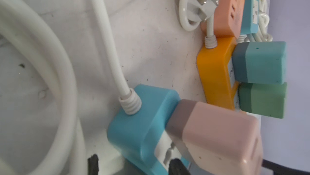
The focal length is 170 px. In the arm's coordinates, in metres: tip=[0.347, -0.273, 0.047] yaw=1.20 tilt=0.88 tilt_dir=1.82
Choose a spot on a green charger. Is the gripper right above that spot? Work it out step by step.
Green charger: at (263, 99)
Going straight down, the gripper lands at: (107, 150)
Offset right in the image ≈ 0.186 m
Offset up in the image ≈ 0.021 m
Image right, in the arm's axes = (cos(yaw), sin(yaw)) = (cos(1.20), sin(1.20)) = (0.362, 0.932)
Image up, in the arm's axes = (-sin(yaw), cos(yaw)) = (-0.932, 0.362)
Move = offset right * image right + offset up * image up = 0.186 * (0.362, 0.932) + 0.021 * (-0.932, 0.362) = (0.048, 0.181) m
New position = tip + move = (0.347, -0.273) + (0.048, 0.181) = (0.395, -0.092) m
Distance to move = sqrt(0.048^2 + 0.181^2) = 0.187 m
Lined up (within 0.02 m)? 0.187 >= 0.02, so no
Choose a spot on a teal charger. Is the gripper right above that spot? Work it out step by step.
Teal charger: at (260, 61)
Going straight down, the gripper lands at: (107, 150)
Offset right in the image ≈ 0.154 m
Offset up in the image ≈ 0.062 m
Image right, in the arm's axes = (cos(yaw), sin(yaw)) = (cos(1.20), sin(1.20)) = (0.362, 0.932)
Image up, in the arm's axes = (-sin(yaw), cos(yaw)) = (-0.932, 0.362)
Move = offset right * image right + offset up * image up = 0.154 * (0.362, 0.932) + 0.062 * (-0.932, 0.362) = (-0.002, 0.166) m
New position = tip + move = (0.347, -0.273) + (-0.002, 0.166) = (0.345, -0.107) m
Distance to move = sqrt((-0.002)^2 + 0.166^2) = 0.166 m
Lined up (within 0.02 m)? 0.166 >= 0.02, so no
